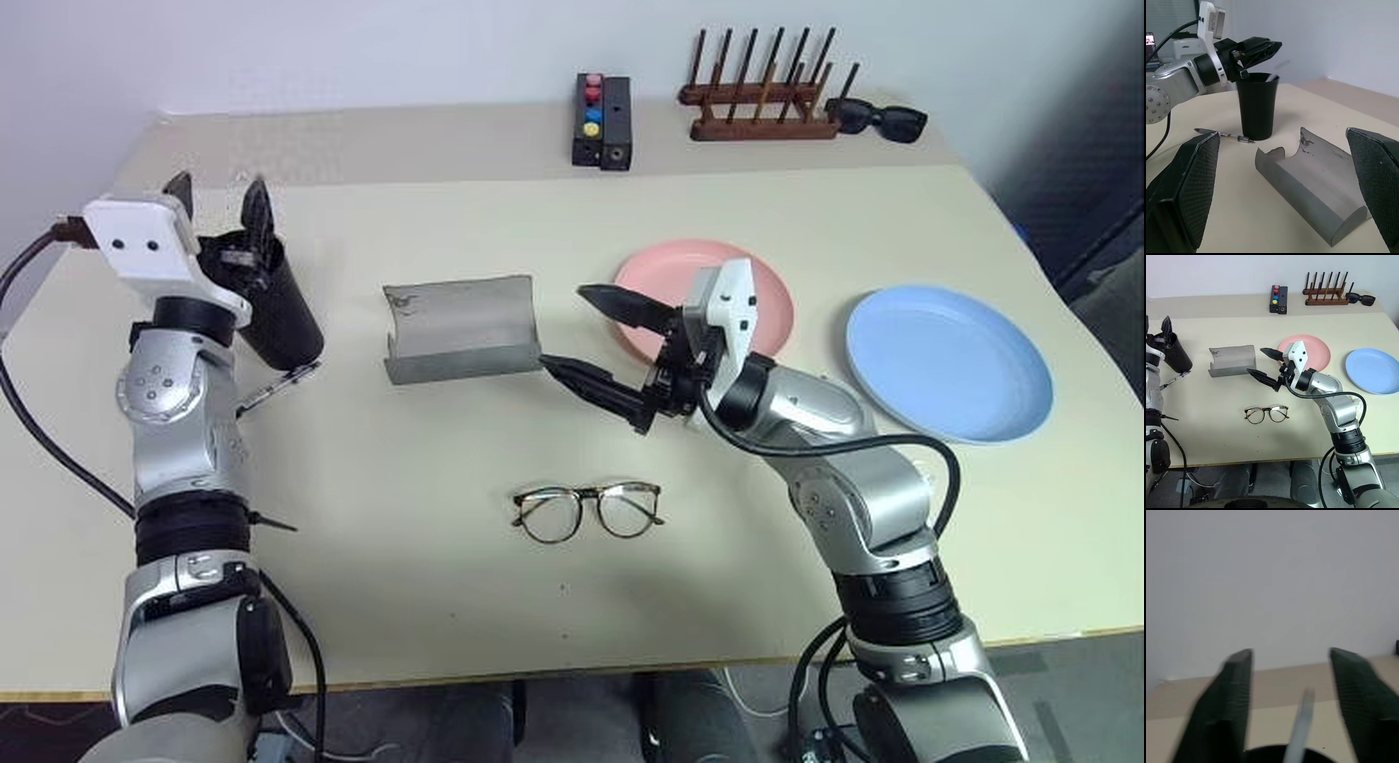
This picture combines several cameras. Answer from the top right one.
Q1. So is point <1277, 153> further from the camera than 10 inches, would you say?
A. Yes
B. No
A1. A

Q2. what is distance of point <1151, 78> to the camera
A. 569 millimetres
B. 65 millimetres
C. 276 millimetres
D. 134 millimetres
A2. C

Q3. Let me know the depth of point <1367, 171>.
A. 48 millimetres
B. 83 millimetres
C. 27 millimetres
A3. B

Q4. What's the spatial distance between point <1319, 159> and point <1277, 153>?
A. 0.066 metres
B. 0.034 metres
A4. A

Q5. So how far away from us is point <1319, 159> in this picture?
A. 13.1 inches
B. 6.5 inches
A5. A

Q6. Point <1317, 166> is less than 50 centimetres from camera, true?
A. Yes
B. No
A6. A

